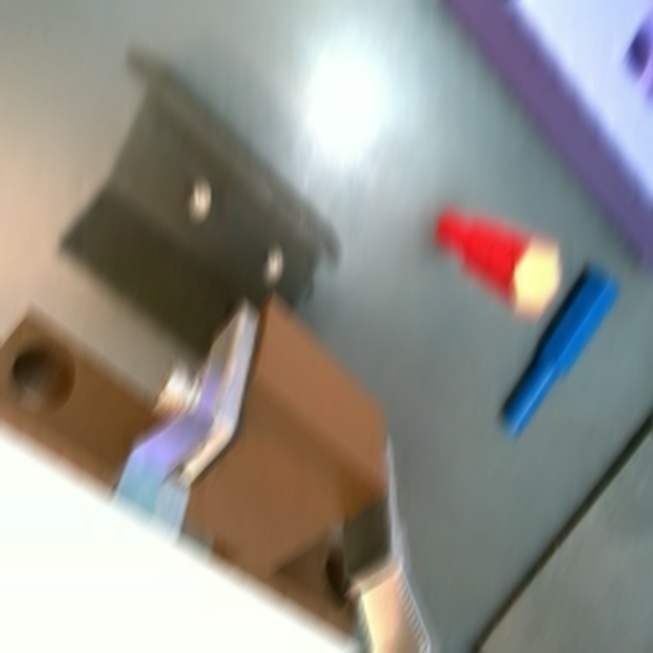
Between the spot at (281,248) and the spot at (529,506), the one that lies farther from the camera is the spot at (529,506).
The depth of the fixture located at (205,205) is 231mm.
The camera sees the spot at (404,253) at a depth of 264mm.
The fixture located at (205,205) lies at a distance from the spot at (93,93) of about 76mm.
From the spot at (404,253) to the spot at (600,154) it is 117mm.
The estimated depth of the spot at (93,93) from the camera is 221mm.
